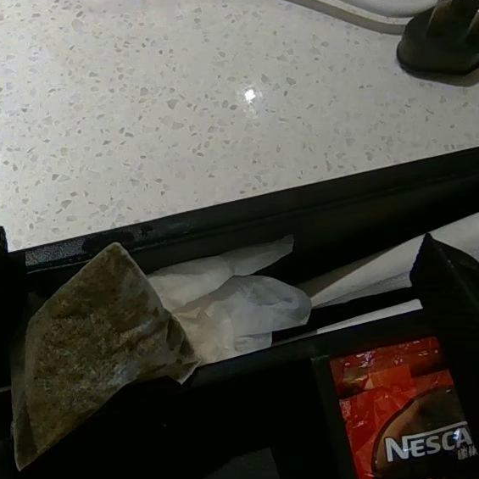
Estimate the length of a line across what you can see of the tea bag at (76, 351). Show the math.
Actual size: about 3.6 cm
Endpoints: (13, 386), (162, 304)
Size in the image = sqrt((162 - 13)^2 + (386 - 304)^2) = 170 px
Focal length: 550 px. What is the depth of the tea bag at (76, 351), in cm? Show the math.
Distance from the camera = focal length * actual size / size in the image = 550 * 3.6 / 170 = 11.6 cm
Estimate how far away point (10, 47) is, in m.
0.256
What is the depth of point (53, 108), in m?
0.245
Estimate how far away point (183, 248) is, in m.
0.134
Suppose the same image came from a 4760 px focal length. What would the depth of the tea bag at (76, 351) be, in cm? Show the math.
Distance from the camera = focal length * actual size / size in the image = 4760 * 3.6 / 170 = 100.8 cm
